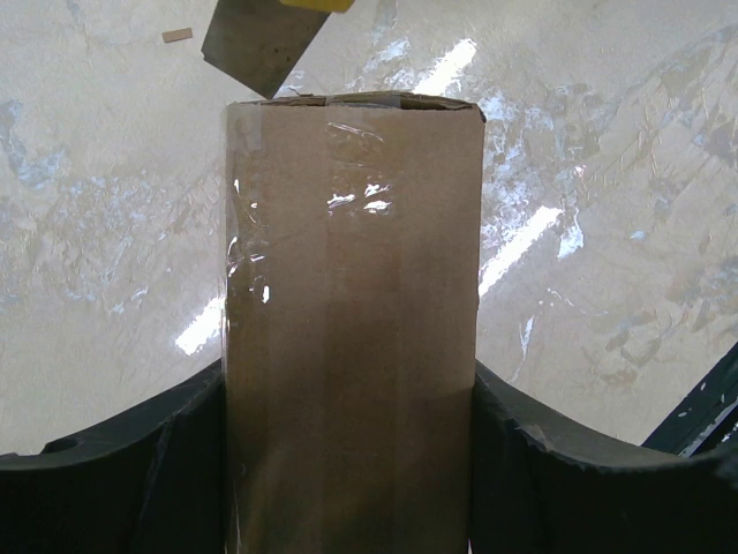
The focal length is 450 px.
Question: Assess if point column 30, row 231 is at a larger distance from the camera than point column 203, row 409. (yes/no)
Answer: Yes

Question: I'd like the distance from the camera to point column 81, row 255. Give it in cm. Round it. Leave out the unit.
Answer: 28

Question: Quick one: depth of point column 610, row 421 (cm)? Round it. Leave out the unit.
Answer: 31

Question: Could you estimate how far point column 67, row 304 is from the camera (cm)? Round it. Leave out the unit.
Answer: 28

Question: Estimate the camera's range to point column 338, row 79. Give it in cm. Round it. Leave out the unit.
Answer: 28

